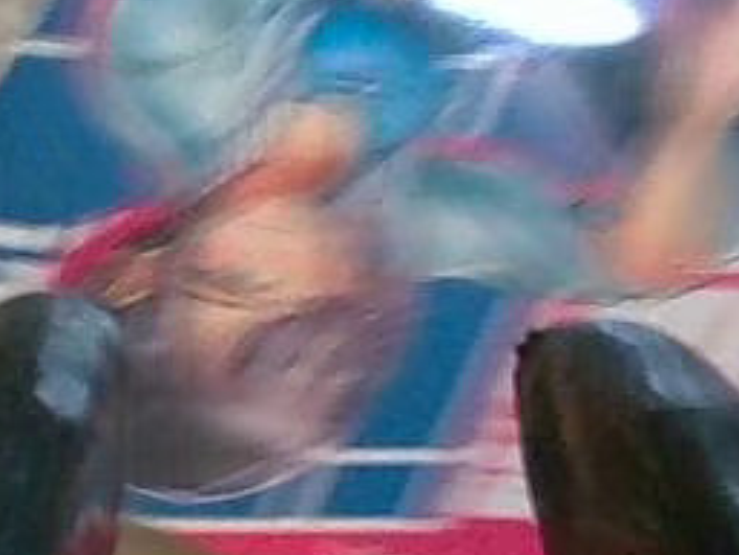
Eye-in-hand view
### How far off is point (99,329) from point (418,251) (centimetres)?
8.8 cm

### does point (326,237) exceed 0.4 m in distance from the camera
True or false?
False

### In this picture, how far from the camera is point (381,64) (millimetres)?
It's about 195 mm away.

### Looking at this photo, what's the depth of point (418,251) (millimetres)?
That's 179 mm.

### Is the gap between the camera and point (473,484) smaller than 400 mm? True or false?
True

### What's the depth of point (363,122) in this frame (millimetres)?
I'd say 191 mm.

